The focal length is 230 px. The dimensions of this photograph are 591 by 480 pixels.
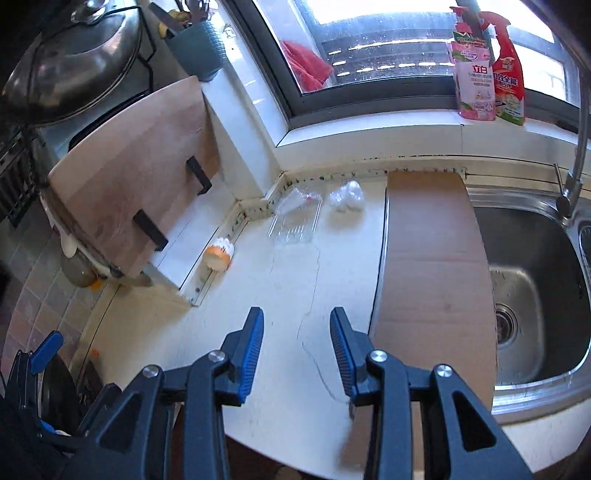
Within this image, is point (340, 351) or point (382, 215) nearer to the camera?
point (340, 351)

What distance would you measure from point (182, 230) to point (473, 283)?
1.653ft

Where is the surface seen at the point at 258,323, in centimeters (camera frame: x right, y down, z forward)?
(-2.0, 3.6, 11.2)

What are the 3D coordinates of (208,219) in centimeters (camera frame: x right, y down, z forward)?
(-19.6, -7.6, 47.0)

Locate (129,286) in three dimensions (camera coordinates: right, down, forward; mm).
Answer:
(-565, 110, 607)

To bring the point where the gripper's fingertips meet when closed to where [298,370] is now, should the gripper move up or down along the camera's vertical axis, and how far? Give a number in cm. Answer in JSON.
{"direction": "down", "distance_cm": 11.5}

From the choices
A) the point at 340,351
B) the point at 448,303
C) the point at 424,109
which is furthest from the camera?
the point at 424,109

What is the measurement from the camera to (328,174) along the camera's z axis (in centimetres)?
50.7

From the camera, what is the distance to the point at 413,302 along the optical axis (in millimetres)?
257

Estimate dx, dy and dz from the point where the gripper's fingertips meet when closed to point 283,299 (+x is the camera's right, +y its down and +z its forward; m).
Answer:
(-0.023, 0.036, 0.223)

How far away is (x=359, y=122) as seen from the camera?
436 mm

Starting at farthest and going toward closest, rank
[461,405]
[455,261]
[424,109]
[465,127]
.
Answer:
[424,109] > [465,127] > [455,261] > [461,405]

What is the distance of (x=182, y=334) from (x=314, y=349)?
0.269 metres

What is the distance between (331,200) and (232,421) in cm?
40.6

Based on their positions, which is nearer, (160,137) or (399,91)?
(160,137)

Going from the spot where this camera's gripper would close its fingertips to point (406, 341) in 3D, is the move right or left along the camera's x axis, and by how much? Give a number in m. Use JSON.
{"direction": "right", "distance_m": 0.128}

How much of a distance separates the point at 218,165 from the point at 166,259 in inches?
9.05

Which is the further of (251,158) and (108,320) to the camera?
(108,320)

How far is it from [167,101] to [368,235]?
403 millimetres

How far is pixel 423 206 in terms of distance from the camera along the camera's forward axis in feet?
1.146

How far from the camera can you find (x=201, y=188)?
41.3 cm

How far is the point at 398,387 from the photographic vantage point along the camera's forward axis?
61mm

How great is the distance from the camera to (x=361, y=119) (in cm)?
44.4

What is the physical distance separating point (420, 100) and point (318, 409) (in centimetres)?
62.8

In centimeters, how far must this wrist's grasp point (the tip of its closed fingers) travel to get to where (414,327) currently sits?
18.4

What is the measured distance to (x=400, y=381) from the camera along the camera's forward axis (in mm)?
63

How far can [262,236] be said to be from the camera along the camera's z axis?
0.479 metres
